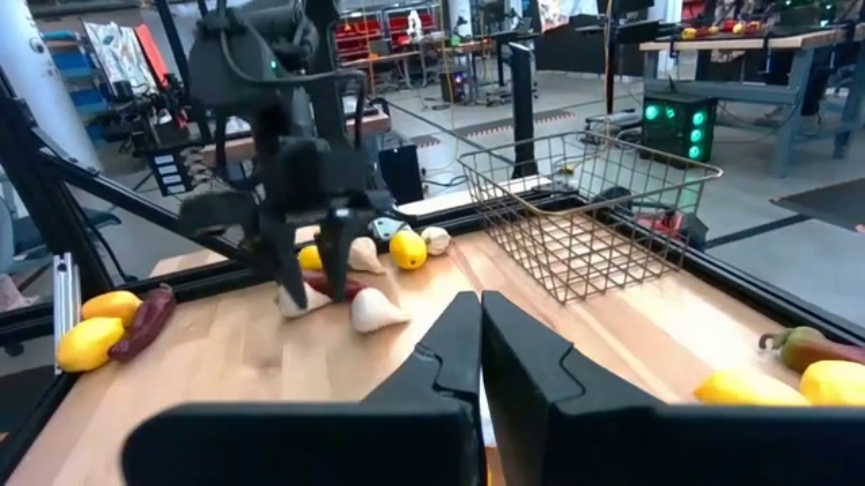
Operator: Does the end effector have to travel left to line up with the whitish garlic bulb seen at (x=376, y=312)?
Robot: Yes.
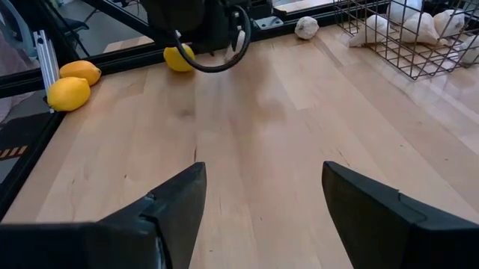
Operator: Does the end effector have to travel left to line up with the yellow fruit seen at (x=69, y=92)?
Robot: Yes.
